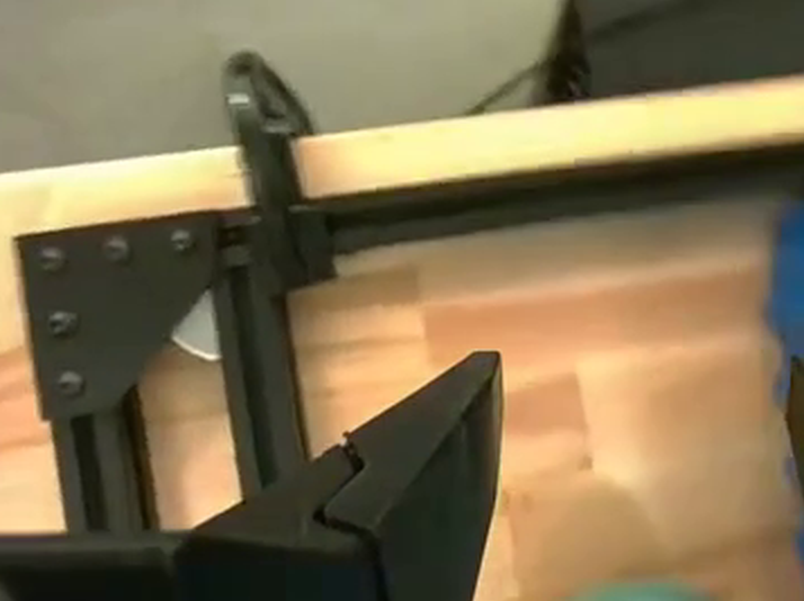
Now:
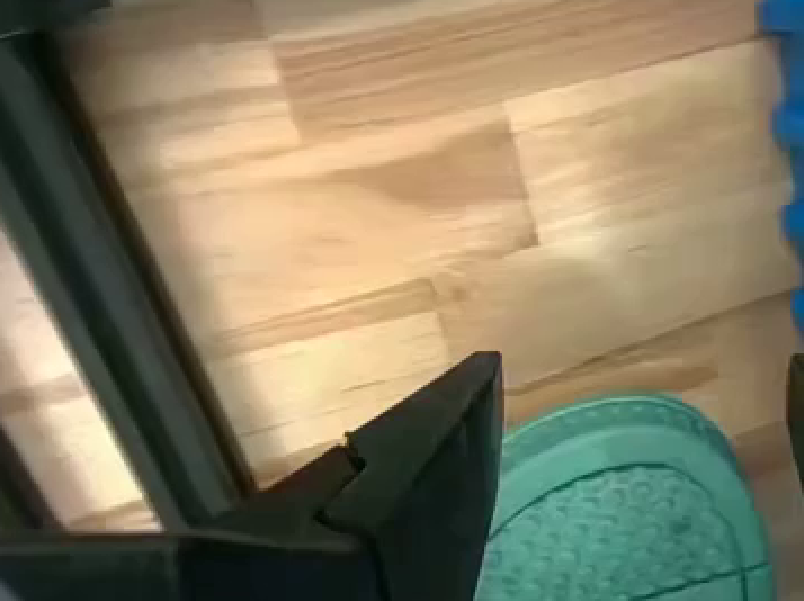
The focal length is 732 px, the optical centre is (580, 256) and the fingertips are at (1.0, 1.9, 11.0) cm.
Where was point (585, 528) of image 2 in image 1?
out of view
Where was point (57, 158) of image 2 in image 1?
[276, 370]
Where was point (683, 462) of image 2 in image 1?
out of view
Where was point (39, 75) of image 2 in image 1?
[280, 318]
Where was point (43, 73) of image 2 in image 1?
[282, 317]
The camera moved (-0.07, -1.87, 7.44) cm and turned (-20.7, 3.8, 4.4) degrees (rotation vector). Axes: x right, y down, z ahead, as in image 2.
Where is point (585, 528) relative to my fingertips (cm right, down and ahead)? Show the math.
Same point in image 1: out of view, so can't triangulate
Estimated depth ≈ 16.4 cm
Right of the camera = (x - centre x) * depth / focal length = (585 - 580) * 16.4 / 732 = 0.1 cm
Down from the camera = (y - centre y) * depth / focal length = (528 - 256) * 16.4 / 732 = 6.1 cm
Offset = (right, down, depth) - fingertips = (0.1, 6.1, 16.4) - (1.0, 1.9, 11.0) = (-0.9, 4.2, 5.4) cm
Between the fingers? no
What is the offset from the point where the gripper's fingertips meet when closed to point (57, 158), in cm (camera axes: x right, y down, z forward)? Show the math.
Same point in image 1: (276, 370)
Lens distortion: small
With the camera's turn undone = (276, 370) rotated by (20.7, -3.8, -4.4) degrees = (215, 128)
Disparity in x = 215 - 57 = 158 px
Pixels from centre = 215 - 580 = -365 px
Depth = (focal length * move right - pixels from centre * move ahead) / disparity = (732 * (-0.07) - (-365) * 7.44) / 158 = (-51.24 - (-2715.6)) / 158 = 2664.36 / 158 = 16.9 cm
Right of the camera ≈ -12.3 cm
Down from the camera ≈ -2.3 cm
Offset = (right, down, depth) - fingertips = (-12.3, -2.3, 16.9) - (1.0, 1.9, 11.0) = (-13.3, -4.2, 5.9) cm
Between the fingers? no
